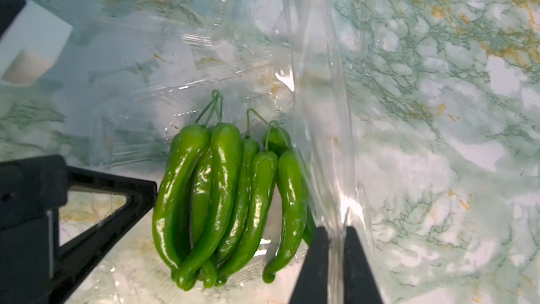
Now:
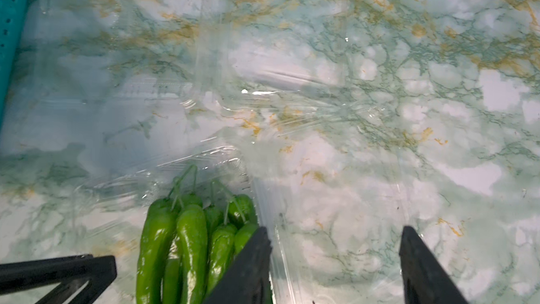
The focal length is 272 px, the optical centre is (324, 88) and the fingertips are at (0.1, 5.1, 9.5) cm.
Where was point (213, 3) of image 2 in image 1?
out of view
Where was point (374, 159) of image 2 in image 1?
[393, 129]
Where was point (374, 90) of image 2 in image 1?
[395, 62]
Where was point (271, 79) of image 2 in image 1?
[294, 37]
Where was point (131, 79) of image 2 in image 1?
[131, 14]
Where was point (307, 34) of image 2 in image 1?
out of view
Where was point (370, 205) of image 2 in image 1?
[387, 175]
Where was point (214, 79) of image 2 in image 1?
[231, 28]
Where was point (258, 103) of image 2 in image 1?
[279, 59]
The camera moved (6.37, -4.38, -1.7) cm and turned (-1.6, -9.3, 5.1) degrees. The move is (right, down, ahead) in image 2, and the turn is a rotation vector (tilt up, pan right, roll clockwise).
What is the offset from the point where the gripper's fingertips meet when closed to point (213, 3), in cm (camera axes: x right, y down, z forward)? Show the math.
Same point in image 1: out of view, so can't triangulate
Estimated depth ≈ 28.9 cm
Right of the camera ≈ -11.9 cm
Down from the camera ≈ -8.5 cm
Offset = (right, down, depth) − fingertips = (-11.9, -8.5, 28.9) − (0.1, 5.1, 9.5) = (-12.0, -13.6, 19.4) cm
Between the fingers? no
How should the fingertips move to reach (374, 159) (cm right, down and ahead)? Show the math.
Same point in image 1: (393, 129)
Lens distortion: small
With the camera's turn undone = (393, 129) rotated by (1.6, 9.3, -5.1) degrees = (445, 115)
Shift in x = 445 − 374 = 71 px
Pixels from centre = 445 − 324 = 121 px
Depth = (focal length × move right − pixels from centre × move ahead) / shift = (272 × 6.37 − 121 × (-1.7)) / 71 = (1732.64 − (-205.7)) / 71 = 1938.34 / 71 = 27.3 cm
Right of the camera ≈ 5.1 cm
Down from the camera ≈ 6.6 cm
Offset = (right, down, depth) − fingertips = (5.1, 6.6, 27.3) − (0.1, 5.1, 9.5) = (5.0, 1.5, 17.8) cm
Between the fingers? no
